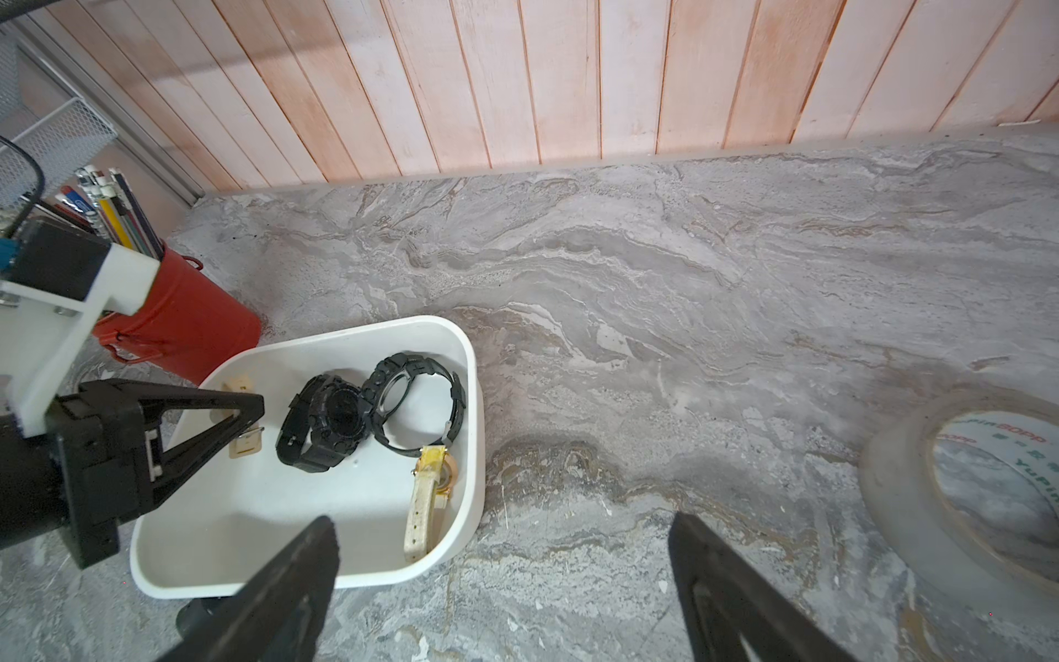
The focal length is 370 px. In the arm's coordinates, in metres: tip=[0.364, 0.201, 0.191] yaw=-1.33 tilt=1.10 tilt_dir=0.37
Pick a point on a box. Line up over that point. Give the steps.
Box: at (472, 458)
Where the gripper would land: (579, 583)
Error right in the image ≈ -0.052 m
Error up in the image ≈ 0.056 m
Image right, in the arm's axes = (cos(yaw), sin(yaw)) = (cos(-1.33), sin(-1.33)) = (0.238, -0.971)
Image up, in the arm's axes = (-sin(yaw), cos(yaw)) = (0.971, 0.238)
Move = error right * image right + error up * image up = -0.052 * (0.238, -0.971) + 0.056 * (0.971, 0.238) = (0.042, 0.064) m
Goal = tip + move = (0.364, 0.201) + (0.042, 0.064) = (0.406, 0.265) m
Length of the move = sqrt(0.042^2 + 0.064^2) = 0.077 m
Lined up to begin with (within 0.02 m)? 0.077 >= 0.02, so no
